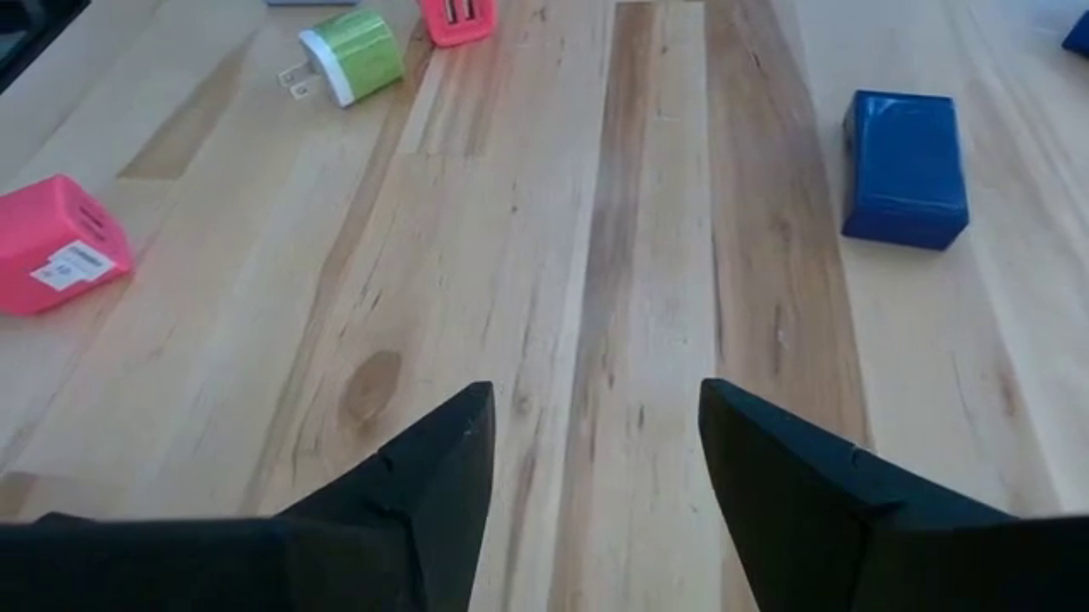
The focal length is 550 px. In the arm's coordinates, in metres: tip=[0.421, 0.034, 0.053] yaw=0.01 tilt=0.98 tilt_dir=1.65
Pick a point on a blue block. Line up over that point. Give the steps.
Blue block: at (906, 169)
Where the gripper would land: (613, 490)
Offset right in the image ≈ 0.107 m
Offset up in the image ≈ 0.099 m
Image right, in the arm's axes = (cos(yaw), sin(yaw)) = (cos(0.01), sin(0.01)) = (1.000, 0.010)
Image up, in the arm's axes = (-sin(yaw), cos(yaw)) = (-0.010, 1.000)
Move = offset right × image right + offset up × image up = 0.107 × (1.000, 0.010) + 0.099 × (-0.010, 1.000) = (0.106, 0.100) m
Goal = tip + move = (0.421, 0.034) + (0.106, 0.100) = (0.527, 0.134) m
Length of the move = √(0.106² + 0.100²) = 0.146 m
Already lined up (within 0.02 m)? 0.146 ≥ 0.02, so no
